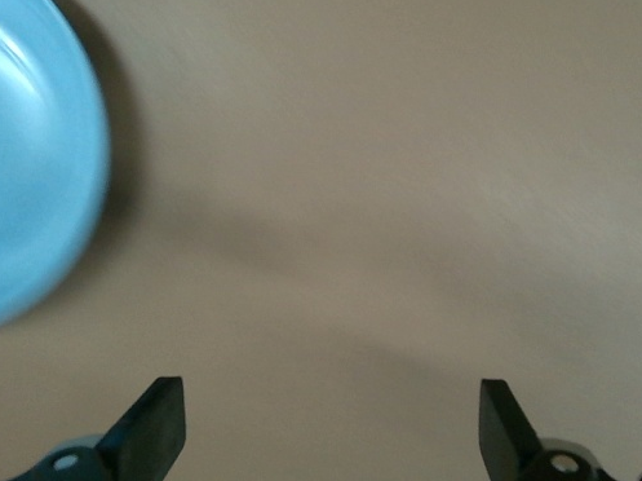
For pointing at the blue plate near 27,137, the required shift in the wrist image is up.
The blue plate near 27,137 appears at a camera distance of 25.4 cm.
